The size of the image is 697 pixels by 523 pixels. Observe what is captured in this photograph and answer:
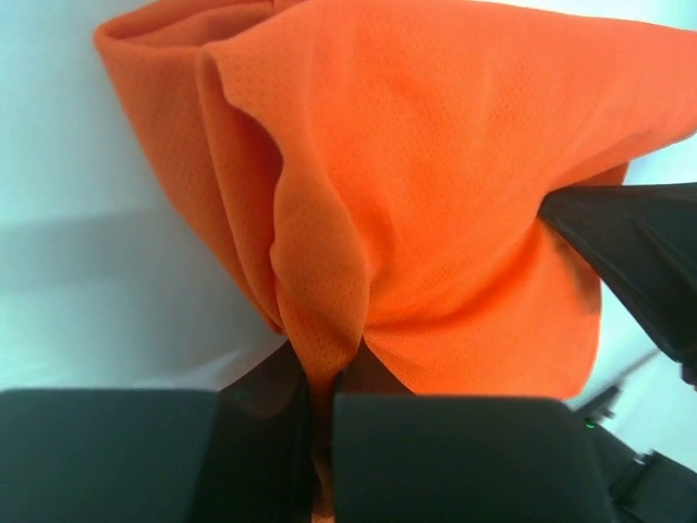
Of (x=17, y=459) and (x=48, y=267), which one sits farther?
(x=48, y=267)

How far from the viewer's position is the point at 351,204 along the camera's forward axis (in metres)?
0.108

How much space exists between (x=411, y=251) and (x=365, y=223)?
0.082 ft

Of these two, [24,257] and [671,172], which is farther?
[671,172]

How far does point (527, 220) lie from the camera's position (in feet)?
0.564

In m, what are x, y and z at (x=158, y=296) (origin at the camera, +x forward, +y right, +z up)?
(0.115, -0.051, -0.008)

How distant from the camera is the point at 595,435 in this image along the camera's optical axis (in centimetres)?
48.1

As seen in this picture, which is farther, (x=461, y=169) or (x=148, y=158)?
(x=461, y=169)

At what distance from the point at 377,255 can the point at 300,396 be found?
0.057 m

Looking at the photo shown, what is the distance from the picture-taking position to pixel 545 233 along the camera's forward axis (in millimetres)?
187

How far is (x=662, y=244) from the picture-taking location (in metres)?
0.161

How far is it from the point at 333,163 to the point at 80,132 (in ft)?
0.175

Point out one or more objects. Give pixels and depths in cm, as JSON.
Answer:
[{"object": "orange t-shirt", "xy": [435, 195], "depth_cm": 12.6}]

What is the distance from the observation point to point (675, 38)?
154 mm

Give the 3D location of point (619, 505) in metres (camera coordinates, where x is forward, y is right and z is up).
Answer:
(0.436, 0.279, -0.247)

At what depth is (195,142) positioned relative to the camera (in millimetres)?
90

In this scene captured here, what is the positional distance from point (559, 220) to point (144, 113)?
0.533ft

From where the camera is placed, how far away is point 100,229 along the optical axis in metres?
0.098
